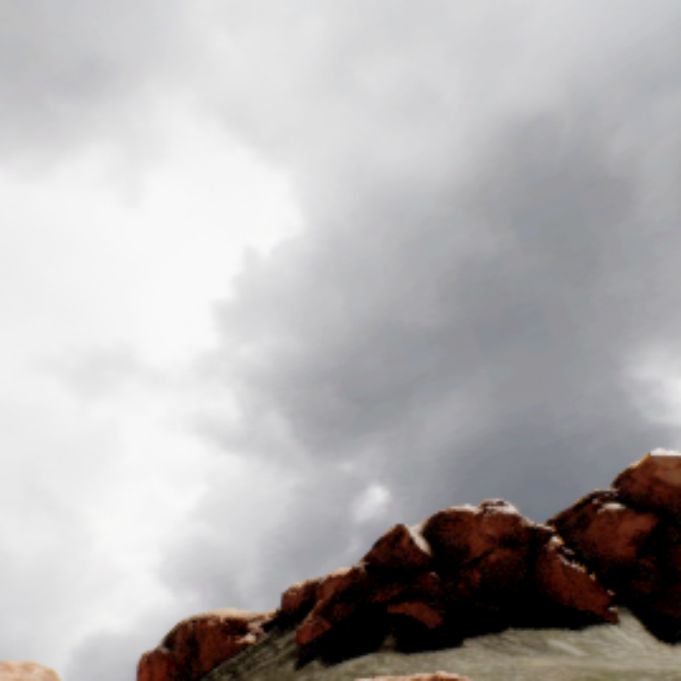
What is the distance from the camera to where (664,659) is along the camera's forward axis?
73.3ft

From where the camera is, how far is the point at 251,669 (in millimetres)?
29006

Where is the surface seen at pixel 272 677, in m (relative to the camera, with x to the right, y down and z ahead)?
(-2.33, 11.86, 26.25)

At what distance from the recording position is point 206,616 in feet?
117

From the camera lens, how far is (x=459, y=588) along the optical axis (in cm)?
2763

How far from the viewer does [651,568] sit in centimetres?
3300

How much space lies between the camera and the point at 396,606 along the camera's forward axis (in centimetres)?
2712

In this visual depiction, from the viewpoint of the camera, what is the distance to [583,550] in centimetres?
3522

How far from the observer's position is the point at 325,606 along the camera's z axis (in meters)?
29.0

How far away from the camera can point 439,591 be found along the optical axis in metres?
27.4
